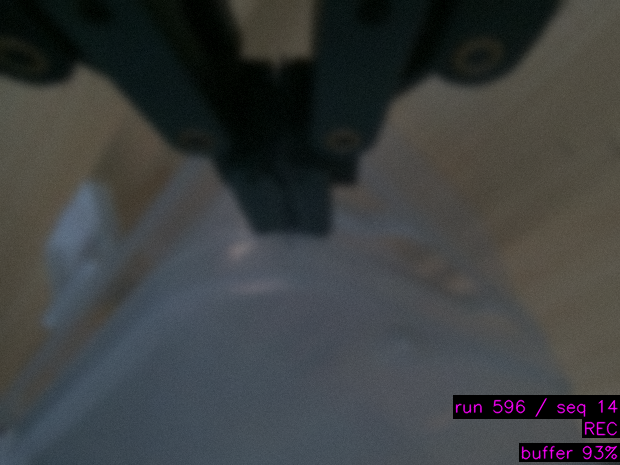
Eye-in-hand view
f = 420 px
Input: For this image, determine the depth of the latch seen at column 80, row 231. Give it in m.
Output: 0.249
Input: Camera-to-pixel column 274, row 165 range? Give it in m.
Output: 0.083
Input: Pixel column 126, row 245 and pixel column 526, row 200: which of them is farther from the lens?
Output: pixel column 526, row 200
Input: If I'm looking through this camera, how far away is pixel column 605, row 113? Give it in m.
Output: 0.217
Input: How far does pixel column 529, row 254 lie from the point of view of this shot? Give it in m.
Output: 0.274
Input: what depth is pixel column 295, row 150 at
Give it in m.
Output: 0.081
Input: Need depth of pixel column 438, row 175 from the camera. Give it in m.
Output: 0.249
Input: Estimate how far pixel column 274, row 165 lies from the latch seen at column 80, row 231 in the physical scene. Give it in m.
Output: 0.208
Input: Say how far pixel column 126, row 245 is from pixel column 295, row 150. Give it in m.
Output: 0.147
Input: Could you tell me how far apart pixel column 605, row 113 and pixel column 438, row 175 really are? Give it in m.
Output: 0.094
